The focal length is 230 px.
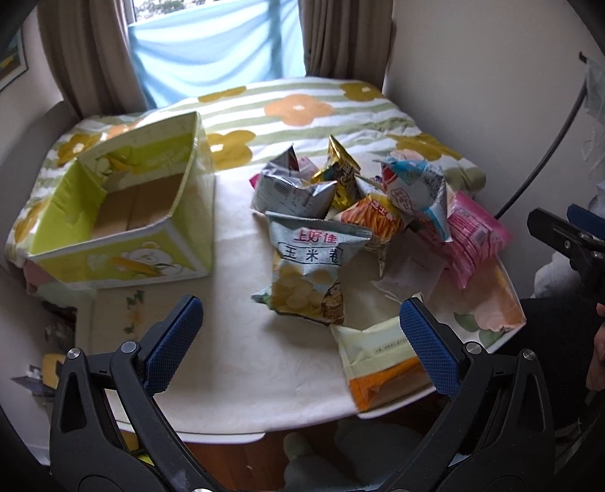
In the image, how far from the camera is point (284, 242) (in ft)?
0.780

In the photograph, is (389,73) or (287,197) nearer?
(287,197)

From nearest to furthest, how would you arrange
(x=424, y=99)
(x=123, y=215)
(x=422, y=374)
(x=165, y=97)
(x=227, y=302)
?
(x=422, y=374) < (x=227, y=302) < (x=123, y=215) < (x=424, y=99) < (x=165, y=97)

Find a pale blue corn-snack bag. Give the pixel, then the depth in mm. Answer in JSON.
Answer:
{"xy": [310, 273], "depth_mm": 221}

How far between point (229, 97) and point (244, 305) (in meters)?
1.065

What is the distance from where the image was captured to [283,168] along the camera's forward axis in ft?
0.932

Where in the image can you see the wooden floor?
(242, 466)

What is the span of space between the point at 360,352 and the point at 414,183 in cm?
18.9

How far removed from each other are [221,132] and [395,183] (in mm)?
776

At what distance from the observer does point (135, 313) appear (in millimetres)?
255

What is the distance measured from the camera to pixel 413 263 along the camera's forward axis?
0.867ft

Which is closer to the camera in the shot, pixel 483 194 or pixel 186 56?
pixel 483 194

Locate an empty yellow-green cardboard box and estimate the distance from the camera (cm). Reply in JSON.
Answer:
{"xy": [125, 212], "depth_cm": 34.8}

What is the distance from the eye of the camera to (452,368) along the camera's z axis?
0.061 m

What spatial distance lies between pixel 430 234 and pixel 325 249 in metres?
0.172

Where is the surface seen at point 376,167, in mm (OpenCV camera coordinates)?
(141, -123, 423)

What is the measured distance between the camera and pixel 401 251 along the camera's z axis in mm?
275

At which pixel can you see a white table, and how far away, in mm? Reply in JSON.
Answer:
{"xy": [235, 341], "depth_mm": 246}

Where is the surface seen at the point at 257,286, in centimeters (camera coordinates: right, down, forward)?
(-5.7, 7.1, 28.8)

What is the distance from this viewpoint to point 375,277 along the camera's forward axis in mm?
291

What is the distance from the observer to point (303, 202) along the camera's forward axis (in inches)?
9.94
